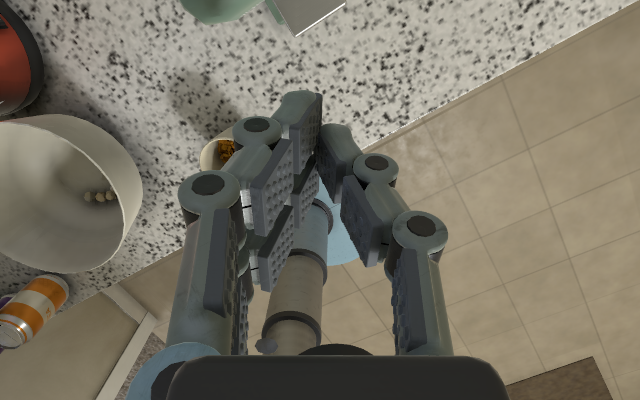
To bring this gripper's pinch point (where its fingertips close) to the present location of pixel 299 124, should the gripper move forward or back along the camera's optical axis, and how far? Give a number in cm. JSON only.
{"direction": "back", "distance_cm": 2.7}

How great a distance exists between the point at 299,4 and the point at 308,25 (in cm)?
1.3

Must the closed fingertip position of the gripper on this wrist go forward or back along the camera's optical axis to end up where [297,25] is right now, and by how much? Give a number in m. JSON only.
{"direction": "forward", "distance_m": 0.100}

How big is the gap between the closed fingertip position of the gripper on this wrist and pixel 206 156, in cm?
39.3

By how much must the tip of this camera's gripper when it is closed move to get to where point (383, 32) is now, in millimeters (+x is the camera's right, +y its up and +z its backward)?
(82, 195, -338)

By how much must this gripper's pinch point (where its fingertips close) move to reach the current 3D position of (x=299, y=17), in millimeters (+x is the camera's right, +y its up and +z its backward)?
(-12, 99, -98)

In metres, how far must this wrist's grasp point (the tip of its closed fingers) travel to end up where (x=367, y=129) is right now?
0.412

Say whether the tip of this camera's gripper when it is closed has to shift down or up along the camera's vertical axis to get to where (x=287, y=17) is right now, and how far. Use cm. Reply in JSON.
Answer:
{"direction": "up", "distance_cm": 9.9}

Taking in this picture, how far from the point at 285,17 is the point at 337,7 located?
3.3 cm

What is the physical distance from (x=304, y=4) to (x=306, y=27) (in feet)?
0.043

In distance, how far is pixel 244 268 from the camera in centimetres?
10.8

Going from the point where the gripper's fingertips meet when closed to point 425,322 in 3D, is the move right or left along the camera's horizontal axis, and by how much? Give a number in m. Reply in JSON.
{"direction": "right", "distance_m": 0.024}

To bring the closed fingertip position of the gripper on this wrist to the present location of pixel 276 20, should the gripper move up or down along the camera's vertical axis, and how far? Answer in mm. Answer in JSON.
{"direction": "up", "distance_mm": 204}

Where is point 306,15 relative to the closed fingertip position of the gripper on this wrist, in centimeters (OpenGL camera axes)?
(-0.7, 10.0, -9.7)

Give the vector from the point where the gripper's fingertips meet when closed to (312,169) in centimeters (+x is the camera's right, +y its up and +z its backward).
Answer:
(-0.2, -0.6, 0.0)

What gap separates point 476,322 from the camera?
192.8 cm

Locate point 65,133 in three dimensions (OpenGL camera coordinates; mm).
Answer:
(-299, 78, -448)

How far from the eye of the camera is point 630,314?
6.135 ft

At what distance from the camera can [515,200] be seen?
159.9 cm

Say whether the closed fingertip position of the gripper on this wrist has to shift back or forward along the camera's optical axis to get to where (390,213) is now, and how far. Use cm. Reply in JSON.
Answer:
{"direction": "back", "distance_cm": 3.7}
